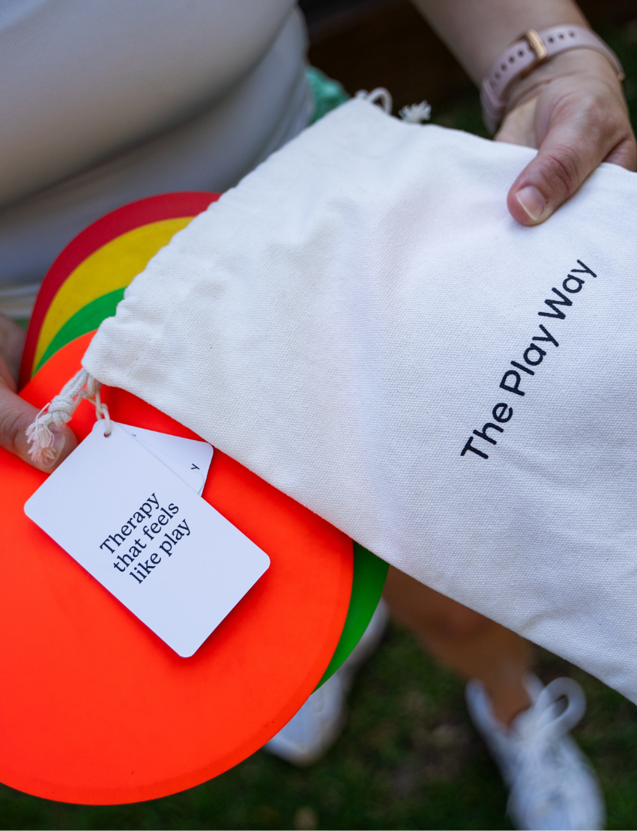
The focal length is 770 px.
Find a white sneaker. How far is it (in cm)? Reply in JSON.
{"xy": [327, 704], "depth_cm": 56.1}
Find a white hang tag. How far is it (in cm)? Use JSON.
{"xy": [147, 537], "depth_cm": 29.9}
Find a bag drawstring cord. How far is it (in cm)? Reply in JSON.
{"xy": [64, 414], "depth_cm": 30.3}
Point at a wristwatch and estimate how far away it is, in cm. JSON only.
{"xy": [533, 58], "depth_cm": 38.2}
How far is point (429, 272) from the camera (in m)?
0.309
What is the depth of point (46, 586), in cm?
29.9
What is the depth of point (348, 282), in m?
0.315
